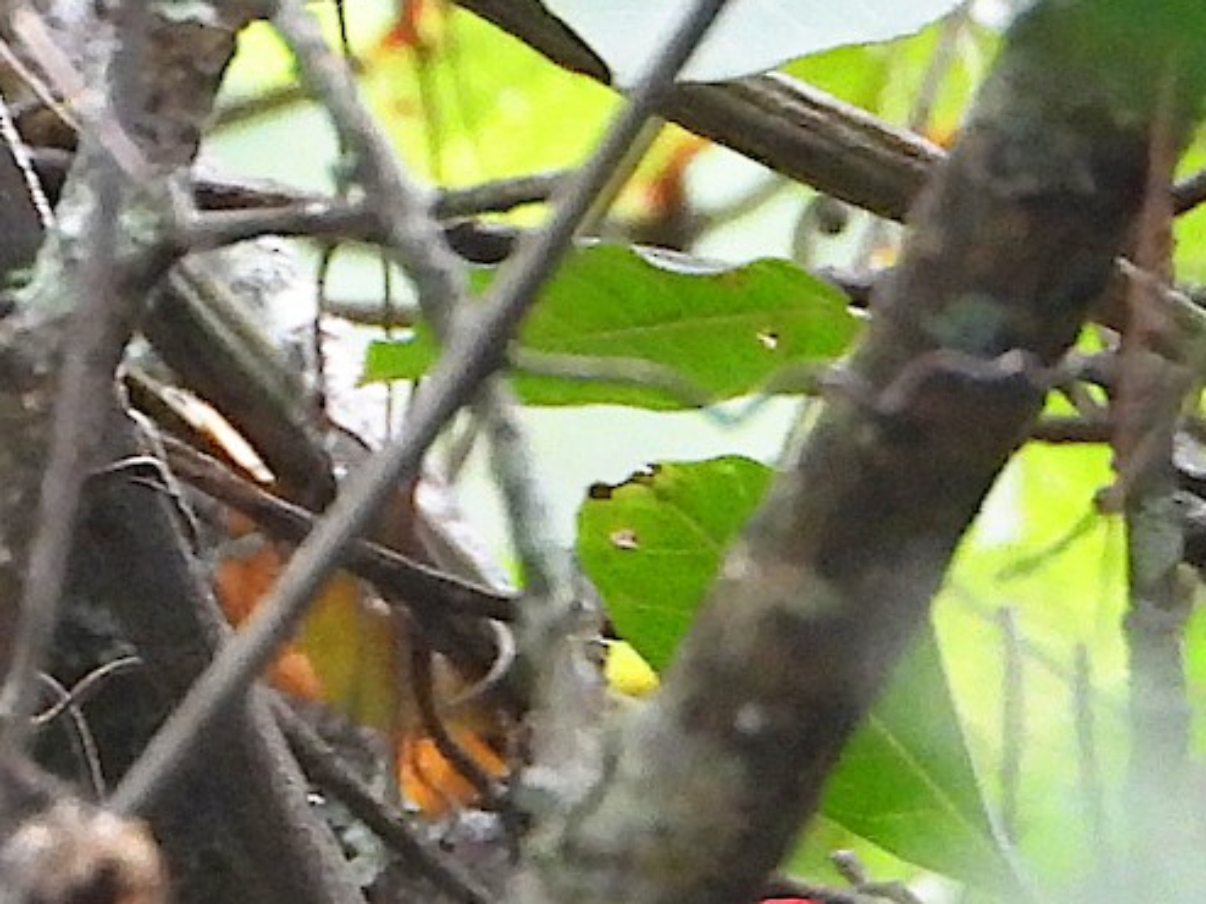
Order the point at column 81, row 897 and the green leaf at column 655, row 333 by distance to the camera: which is closest?
Answer: point at column 81, row 897
What's the depth of the point at column 1004, row 318 in this frame? [millimetres] No need to be exact.
Answer: 491
Under 1000 mm from the camera, the point at column 1080, row 152?
Answer: yes
Determine whether the point at column 797, row 653 is located at a distance greater than 200 mm from the camera.
Answer: yes
